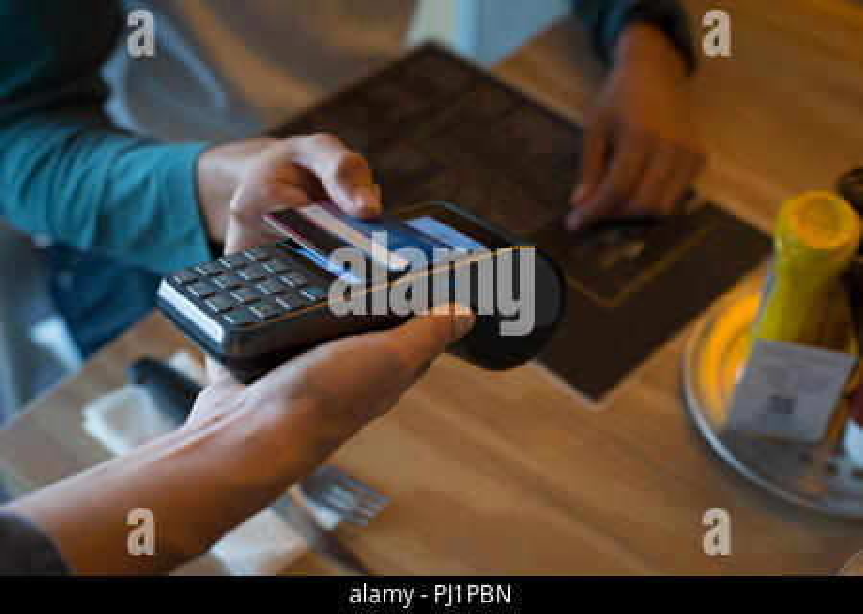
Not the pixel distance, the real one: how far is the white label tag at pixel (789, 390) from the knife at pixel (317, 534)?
My estimate is 26.0 centimetres.
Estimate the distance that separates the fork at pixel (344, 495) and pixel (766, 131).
Best guess: 43.0 centimetres.
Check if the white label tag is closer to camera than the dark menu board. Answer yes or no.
yes
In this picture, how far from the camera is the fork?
74.8 centimetres from the camera.
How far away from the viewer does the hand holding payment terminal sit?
Approximately 62.9 centimetres.
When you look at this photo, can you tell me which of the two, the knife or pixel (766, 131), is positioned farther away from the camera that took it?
Pixel (766, 131) sits farther back.
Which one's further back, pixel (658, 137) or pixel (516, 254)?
Pixel (658, 137) is the farther one.
